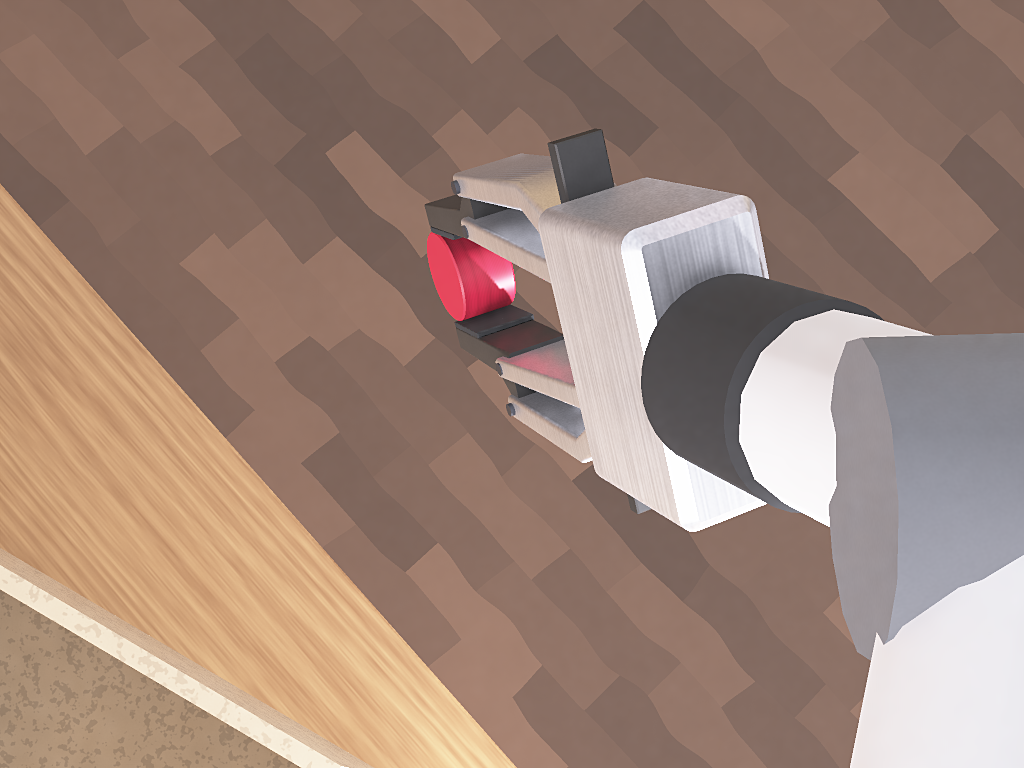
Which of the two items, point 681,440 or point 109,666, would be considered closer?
point 681,440

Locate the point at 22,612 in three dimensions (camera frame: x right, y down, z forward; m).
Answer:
(-0.262, 0.122, 0.835)

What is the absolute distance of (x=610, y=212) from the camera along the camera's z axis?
40.8 cm

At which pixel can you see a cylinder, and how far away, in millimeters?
(469, 276), 552 millimeters

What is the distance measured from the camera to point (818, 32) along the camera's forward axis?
1.837 meters

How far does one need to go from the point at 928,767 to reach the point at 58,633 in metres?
0.662

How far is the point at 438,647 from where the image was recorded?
1652 mm

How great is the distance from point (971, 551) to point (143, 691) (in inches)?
25.13

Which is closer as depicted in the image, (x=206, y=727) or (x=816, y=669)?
(x=206, y=727)

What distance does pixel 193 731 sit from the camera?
81.7cm

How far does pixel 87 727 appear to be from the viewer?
2.684 ft

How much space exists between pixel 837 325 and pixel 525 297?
142.2cm

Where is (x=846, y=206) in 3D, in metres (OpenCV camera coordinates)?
(0.382, -0.203, 1.779)

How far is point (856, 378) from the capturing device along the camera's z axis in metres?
0.289

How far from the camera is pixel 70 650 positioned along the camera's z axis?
2.719ft

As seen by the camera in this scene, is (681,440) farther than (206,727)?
No

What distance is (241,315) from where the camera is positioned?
1753 millimetres

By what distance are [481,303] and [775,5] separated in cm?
139.3
